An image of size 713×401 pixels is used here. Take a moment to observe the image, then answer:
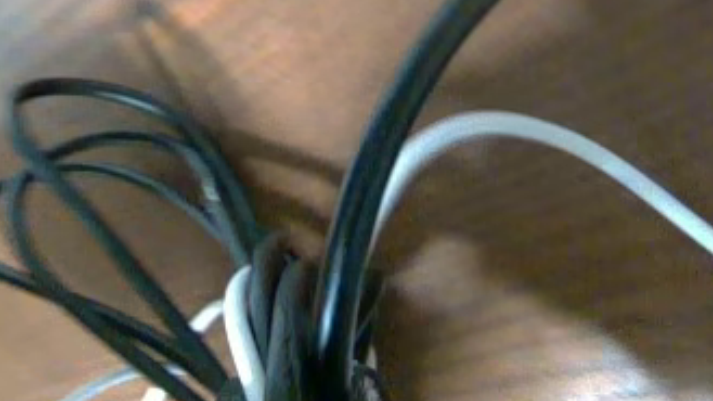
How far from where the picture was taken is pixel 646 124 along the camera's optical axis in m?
0.12

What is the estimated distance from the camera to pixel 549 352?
12.9 centimetres

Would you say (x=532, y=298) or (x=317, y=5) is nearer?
(x=532, y=298)

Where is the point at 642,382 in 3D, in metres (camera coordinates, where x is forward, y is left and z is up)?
(0.120, -0.046, -0.030)

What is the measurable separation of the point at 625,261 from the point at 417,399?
0.05 m

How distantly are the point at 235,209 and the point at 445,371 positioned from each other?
0.210 feet

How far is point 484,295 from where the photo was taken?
5.38 inches

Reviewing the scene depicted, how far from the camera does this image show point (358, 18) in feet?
0.49

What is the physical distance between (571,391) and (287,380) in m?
0.06

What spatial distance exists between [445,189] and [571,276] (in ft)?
0.09

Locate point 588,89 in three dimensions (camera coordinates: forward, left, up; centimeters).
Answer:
(12.2, -3.8, 1.9)

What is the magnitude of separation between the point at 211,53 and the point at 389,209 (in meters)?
0.07

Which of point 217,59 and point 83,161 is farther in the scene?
point 83,161

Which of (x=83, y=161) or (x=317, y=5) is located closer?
(x=317, y=5)

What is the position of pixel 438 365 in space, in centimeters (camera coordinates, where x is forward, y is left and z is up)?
(14.4, -1.6, -3.3)

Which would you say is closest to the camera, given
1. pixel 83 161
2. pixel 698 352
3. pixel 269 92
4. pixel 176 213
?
pixel 698 352

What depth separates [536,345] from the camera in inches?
5.15

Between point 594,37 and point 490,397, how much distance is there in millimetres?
68

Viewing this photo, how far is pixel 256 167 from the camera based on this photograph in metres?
0.17

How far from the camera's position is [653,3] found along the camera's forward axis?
0.379 feet

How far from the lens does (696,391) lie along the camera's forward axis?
11.5 centimetres

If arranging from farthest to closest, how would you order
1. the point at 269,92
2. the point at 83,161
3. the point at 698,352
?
1. the point at 83,161
2. the point at 269,92
3. the point at 698,352

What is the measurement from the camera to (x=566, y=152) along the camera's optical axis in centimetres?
12.5
